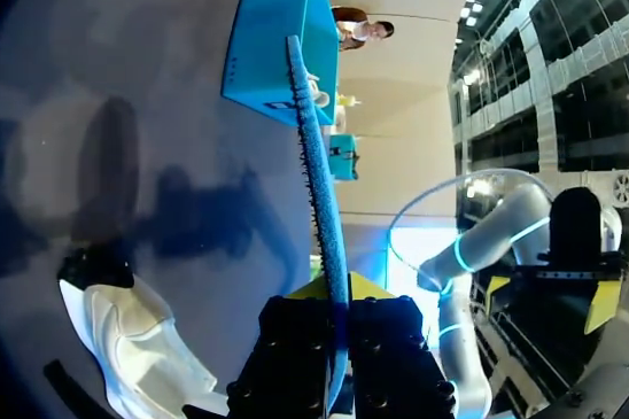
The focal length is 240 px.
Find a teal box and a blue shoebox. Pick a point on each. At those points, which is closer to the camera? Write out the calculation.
Teal box: pixel (285, 2), depth ≈ 33.1 cm
Blue shoebox: pixel (343, 156), depth ≈ 174.1 cm
Depths: 33.1 < 174.1
Closer: teal box
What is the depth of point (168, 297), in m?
0.23
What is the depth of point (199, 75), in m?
0.29
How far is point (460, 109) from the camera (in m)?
6.31
